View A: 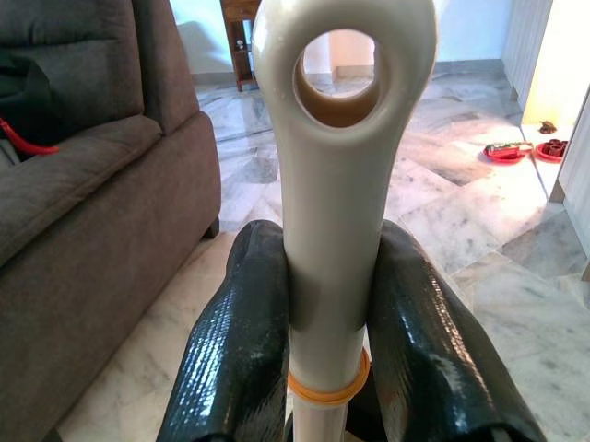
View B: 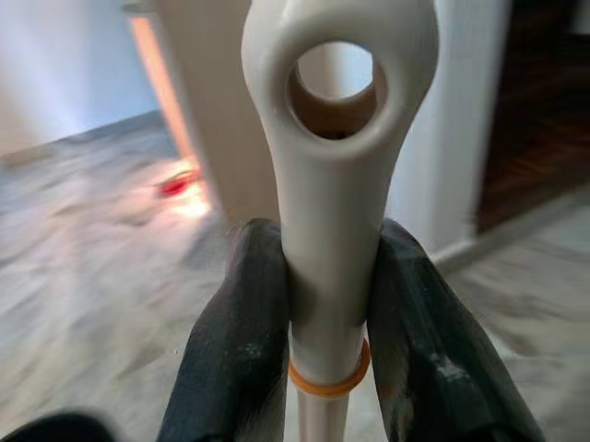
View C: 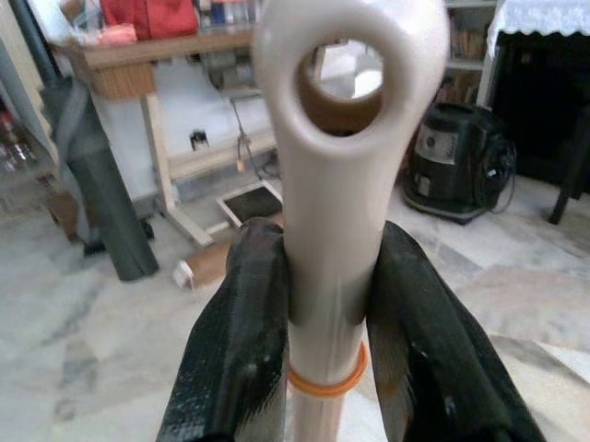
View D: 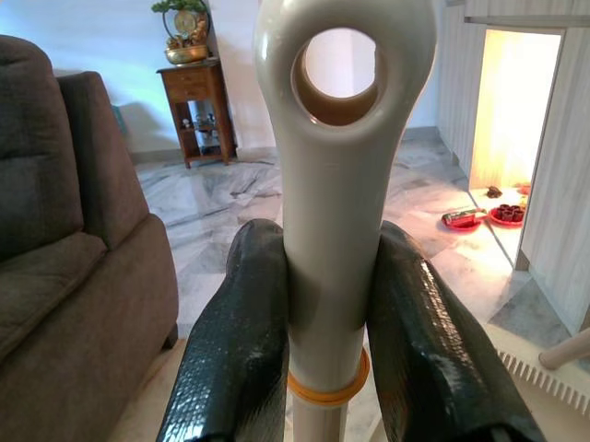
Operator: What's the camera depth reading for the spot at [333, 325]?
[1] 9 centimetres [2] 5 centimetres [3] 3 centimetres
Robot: 1
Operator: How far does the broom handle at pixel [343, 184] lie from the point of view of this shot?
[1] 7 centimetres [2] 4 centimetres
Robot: 1
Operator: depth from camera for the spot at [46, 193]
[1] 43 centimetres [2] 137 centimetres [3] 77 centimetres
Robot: 3
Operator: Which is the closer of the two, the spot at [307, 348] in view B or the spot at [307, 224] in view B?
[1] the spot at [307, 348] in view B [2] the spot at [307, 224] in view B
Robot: 2
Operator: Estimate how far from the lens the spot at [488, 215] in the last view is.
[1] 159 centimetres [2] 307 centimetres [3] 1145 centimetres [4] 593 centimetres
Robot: 1
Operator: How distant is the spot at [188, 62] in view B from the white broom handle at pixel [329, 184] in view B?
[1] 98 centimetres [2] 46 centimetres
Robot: 1
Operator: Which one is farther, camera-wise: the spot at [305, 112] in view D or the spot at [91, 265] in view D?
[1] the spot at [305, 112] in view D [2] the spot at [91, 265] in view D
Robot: 2
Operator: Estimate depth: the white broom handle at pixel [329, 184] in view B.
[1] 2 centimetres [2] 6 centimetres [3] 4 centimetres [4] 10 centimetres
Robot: 2
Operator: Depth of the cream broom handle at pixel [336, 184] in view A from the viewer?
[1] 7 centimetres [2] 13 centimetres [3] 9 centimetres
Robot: 1
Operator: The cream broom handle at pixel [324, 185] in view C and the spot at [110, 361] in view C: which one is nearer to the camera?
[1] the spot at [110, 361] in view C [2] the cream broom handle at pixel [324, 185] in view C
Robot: 2
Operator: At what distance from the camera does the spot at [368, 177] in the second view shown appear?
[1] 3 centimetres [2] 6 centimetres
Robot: 2
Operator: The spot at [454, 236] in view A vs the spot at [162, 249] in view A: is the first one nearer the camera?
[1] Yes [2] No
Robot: 2
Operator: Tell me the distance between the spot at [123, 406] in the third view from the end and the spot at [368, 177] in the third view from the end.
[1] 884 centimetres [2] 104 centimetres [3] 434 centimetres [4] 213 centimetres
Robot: 2
